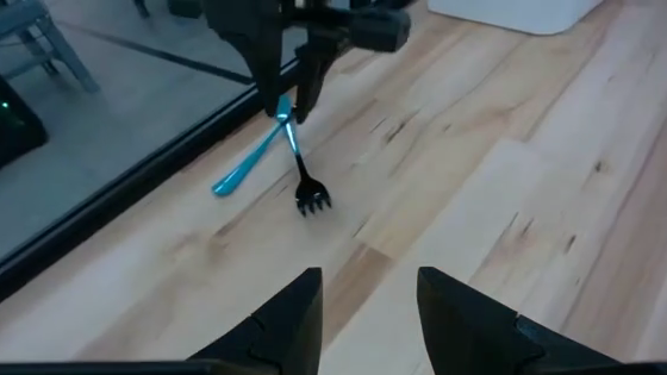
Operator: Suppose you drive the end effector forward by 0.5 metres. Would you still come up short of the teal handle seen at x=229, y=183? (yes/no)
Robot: no
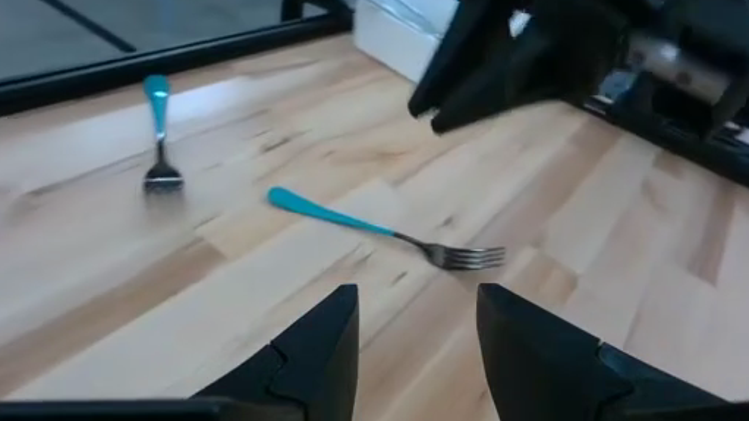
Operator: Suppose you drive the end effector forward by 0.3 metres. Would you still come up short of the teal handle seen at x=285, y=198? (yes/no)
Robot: no
